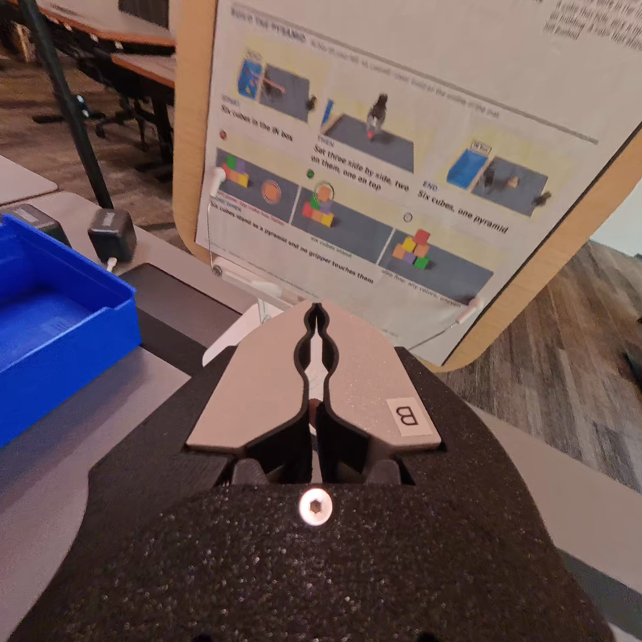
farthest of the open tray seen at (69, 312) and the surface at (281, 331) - the open tray seen at (69, 312)
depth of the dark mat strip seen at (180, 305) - 435 millimetres
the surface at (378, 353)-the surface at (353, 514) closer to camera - the surface at (353, 514)
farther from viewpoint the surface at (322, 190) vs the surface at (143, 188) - the surface at (143, 188)
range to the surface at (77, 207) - 527 millimetres
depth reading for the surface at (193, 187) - 264 millimetres
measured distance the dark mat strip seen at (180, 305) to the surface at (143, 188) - 1981 millimetres
